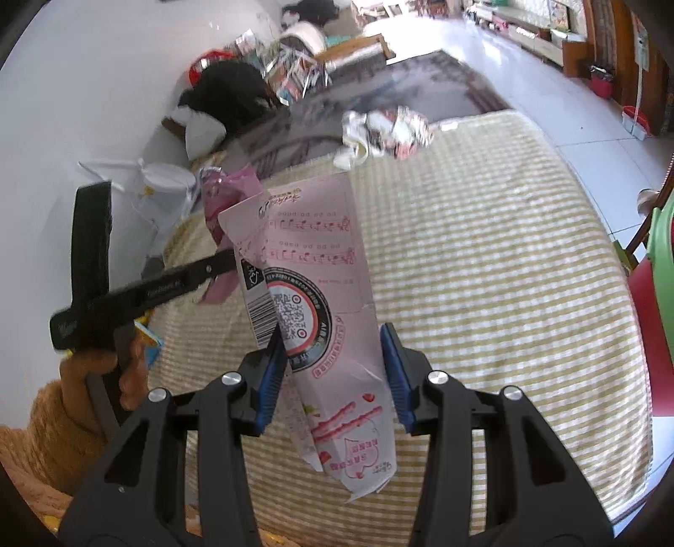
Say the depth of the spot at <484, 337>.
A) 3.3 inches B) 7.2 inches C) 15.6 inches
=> B
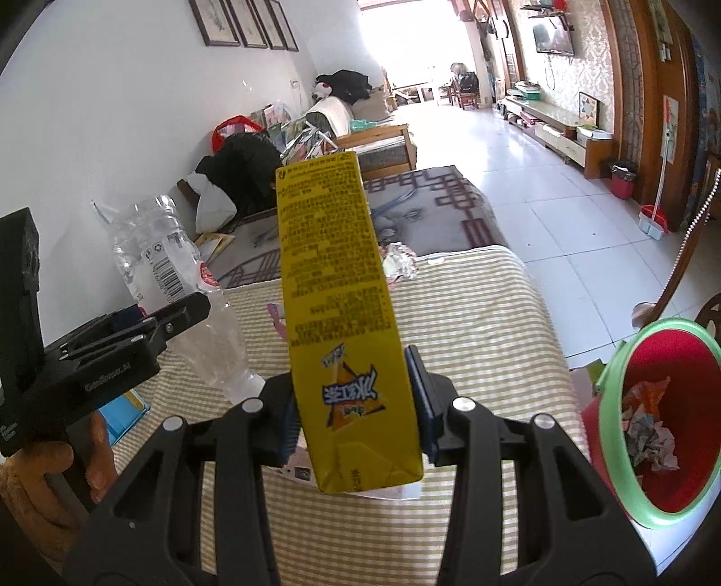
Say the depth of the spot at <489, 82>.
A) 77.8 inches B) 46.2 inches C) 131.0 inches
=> C
